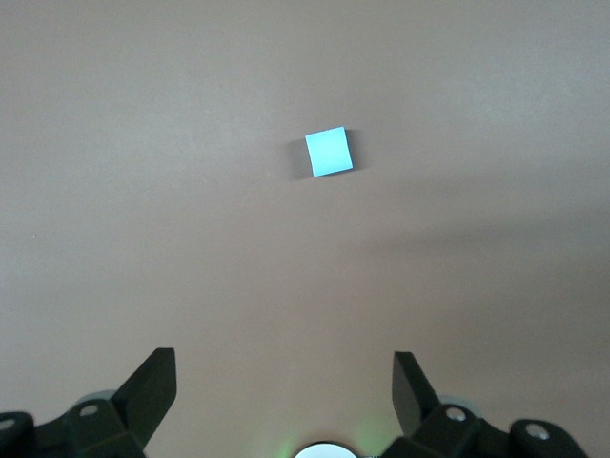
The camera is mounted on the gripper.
Input: Can I get the width of the blue block, in cm?
Output: 5.6 centimetres.
